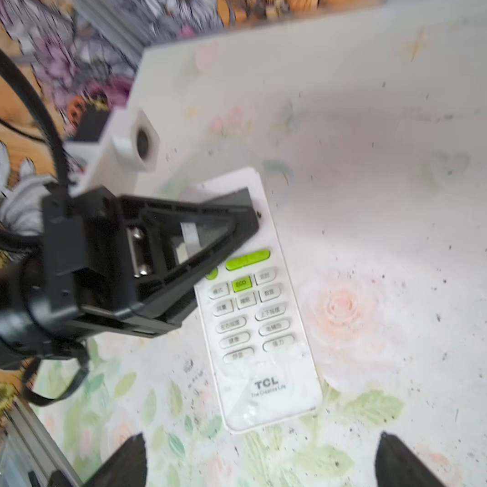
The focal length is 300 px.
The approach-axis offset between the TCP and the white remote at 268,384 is 5.8 centimetres.
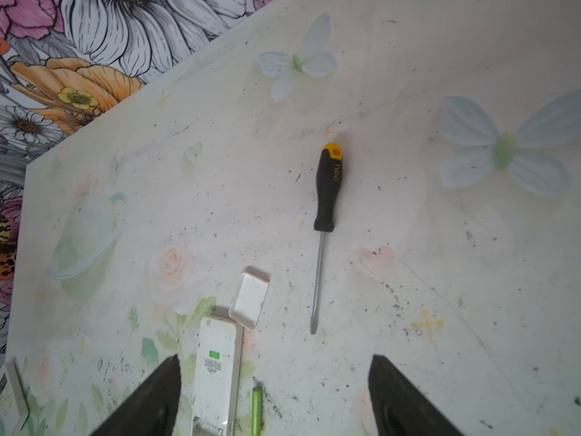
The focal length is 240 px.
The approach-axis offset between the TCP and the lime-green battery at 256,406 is 9.6 centimetres.
